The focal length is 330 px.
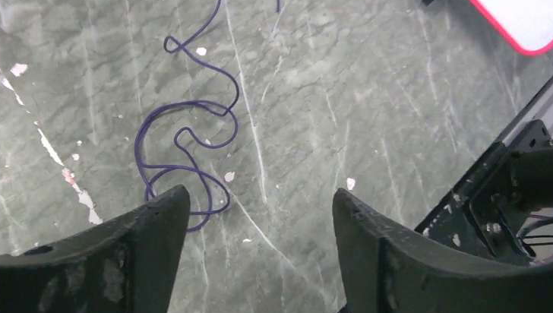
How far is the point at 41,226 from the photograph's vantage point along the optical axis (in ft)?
0.591

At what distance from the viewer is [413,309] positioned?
0.216 ft

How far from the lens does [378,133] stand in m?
0.304

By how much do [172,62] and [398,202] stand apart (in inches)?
8.86

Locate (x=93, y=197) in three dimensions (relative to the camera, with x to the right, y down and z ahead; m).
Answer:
(-0.109, 0.024, 0.194)

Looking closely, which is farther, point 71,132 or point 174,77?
point 174,77

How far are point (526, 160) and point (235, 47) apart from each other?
1.069ft

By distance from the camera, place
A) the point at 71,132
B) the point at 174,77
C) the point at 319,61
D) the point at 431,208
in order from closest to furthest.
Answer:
the point at 71,132 → the point at 174,77 → the point at 319,61 → the point at 431,208

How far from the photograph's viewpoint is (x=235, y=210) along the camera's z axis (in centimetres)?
23.1

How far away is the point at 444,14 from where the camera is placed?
15.10 inches

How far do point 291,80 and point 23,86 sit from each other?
18.2 cm

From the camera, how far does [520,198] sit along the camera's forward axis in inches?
13.81

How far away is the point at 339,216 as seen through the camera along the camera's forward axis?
13.4 cm

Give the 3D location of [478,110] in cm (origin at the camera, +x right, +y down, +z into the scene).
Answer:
(23.4, -5.3, 37.9)

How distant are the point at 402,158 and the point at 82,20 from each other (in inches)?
11.03

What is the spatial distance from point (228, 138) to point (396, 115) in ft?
0.566

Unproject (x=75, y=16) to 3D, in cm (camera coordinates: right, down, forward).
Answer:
(-12.9, -9.0, 20.7)

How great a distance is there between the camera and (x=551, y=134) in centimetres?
43.7

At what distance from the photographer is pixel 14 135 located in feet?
0.598

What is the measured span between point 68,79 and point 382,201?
256 mm

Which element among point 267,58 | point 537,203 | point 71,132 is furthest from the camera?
point 537,203

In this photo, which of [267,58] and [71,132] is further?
[267,58]
